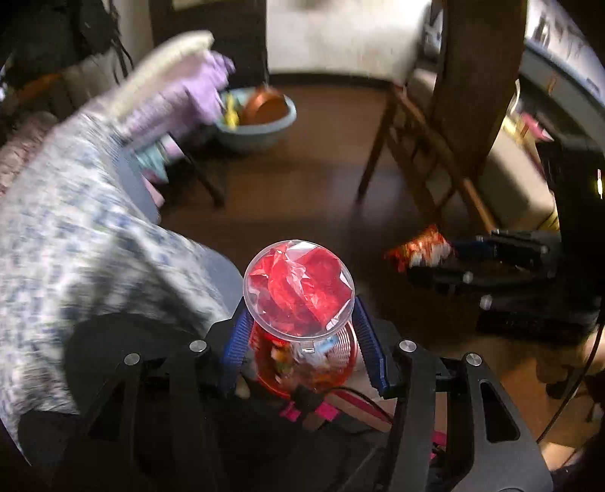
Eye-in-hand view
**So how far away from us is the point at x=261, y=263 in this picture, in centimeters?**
11.7 cm

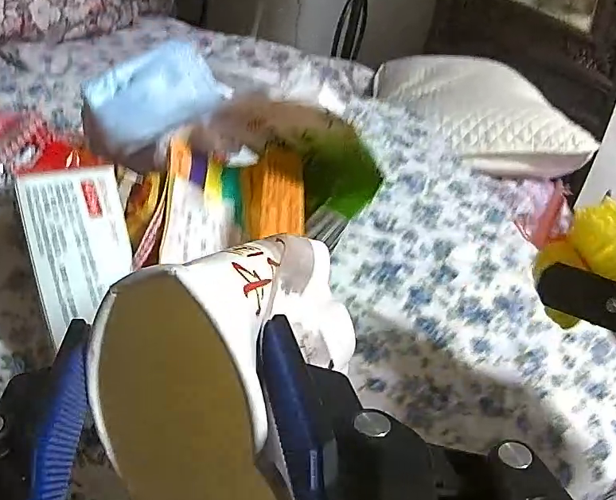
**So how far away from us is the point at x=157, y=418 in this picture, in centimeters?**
10.2 cm

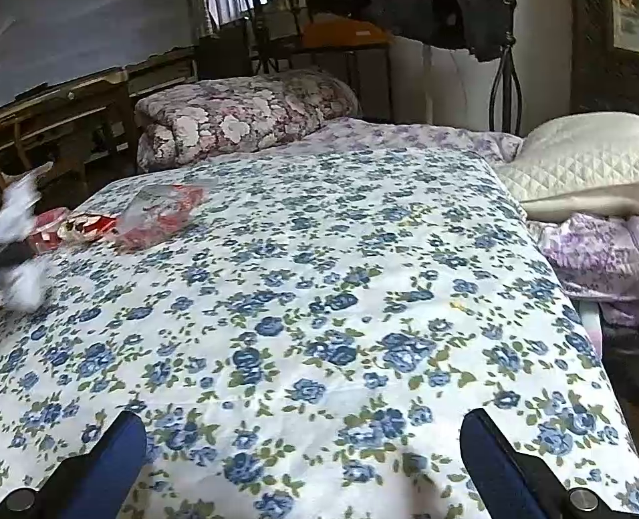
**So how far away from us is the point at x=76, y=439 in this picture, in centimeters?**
15.1 cm

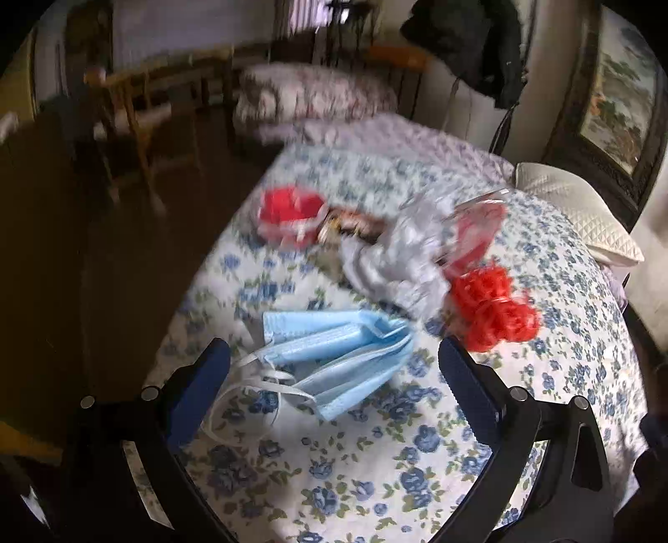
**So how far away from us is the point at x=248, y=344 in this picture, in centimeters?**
13.8 cm

